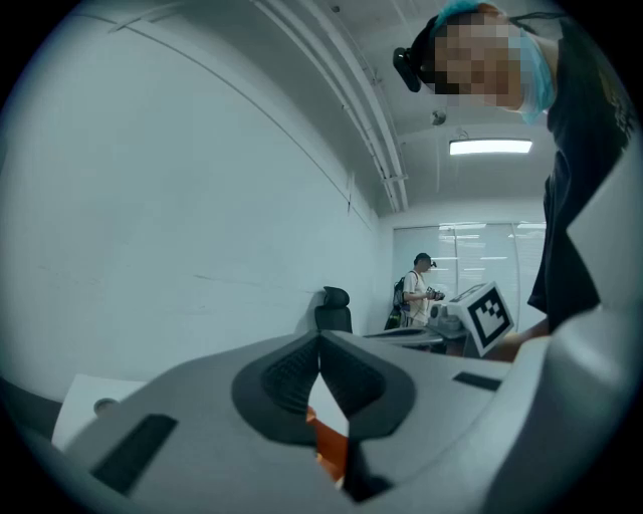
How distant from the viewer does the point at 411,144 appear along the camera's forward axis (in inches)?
81.25

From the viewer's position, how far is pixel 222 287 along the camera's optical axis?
615 millimetres

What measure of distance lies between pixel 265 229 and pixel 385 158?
173.3 centimetres

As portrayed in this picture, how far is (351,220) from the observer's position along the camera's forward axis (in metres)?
1.757

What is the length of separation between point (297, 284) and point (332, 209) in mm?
801

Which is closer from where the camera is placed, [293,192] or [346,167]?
[293,192]

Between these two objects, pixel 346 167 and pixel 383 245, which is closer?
pixel 346 167

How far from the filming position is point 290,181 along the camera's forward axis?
38.33 inches

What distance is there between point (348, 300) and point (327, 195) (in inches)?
38.51

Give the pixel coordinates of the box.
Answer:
(328, 437)

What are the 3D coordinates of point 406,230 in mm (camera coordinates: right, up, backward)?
(1582, 474, -2517)

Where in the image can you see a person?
(419, 288)

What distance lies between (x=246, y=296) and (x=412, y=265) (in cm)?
252.1

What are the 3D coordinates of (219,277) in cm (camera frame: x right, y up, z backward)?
(-44.9, -9.6, -60.7)

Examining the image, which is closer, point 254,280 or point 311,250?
point 254,280

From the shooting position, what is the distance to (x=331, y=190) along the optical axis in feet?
4.598

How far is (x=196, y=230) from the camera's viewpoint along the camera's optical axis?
0.526 metres

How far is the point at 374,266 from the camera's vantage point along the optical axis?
8.107ft

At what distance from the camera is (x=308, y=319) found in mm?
1099
